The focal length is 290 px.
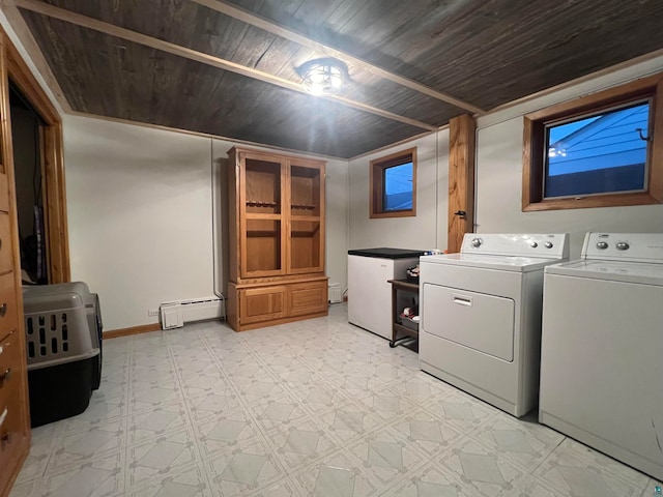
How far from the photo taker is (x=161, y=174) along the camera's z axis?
3.22 m

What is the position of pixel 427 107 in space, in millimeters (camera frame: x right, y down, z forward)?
(885, -1306, 2668)

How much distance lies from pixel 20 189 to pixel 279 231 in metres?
2.33

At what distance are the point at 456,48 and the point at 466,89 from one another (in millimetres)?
619

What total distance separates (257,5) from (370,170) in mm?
2843

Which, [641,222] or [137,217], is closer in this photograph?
[641,222]

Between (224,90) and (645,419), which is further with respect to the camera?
(224,90)

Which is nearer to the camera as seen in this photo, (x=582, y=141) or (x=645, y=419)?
(x=645, y=419)

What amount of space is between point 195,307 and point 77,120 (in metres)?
2.21

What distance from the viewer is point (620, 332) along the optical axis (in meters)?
1.37

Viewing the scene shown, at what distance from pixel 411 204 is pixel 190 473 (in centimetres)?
323

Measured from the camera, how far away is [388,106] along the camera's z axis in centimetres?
265

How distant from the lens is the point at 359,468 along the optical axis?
1348 millimetres

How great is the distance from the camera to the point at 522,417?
5.67 feet

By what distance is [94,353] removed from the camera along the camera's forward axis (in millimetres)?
1816

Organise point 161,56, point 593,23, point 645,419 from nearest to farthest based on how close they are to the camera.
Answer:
point 645,419
point 593,23
point 161,56

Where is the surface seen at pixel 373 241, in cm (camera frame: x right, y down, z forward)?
(60, -10, 414)

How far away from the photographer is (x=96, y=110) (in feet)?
9.05

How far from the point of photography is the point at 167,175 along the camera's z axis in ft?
10.7

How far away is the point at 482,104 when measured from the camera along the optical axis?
259 cm

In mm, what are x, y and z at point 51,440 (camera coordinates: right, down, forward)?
(-1491, 1022, 1536)

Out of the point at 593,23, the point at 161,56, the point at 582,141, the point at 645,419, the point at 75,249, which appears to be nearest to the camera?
the point at 645,419

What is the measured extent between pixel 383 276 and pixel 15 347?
2.60 metres
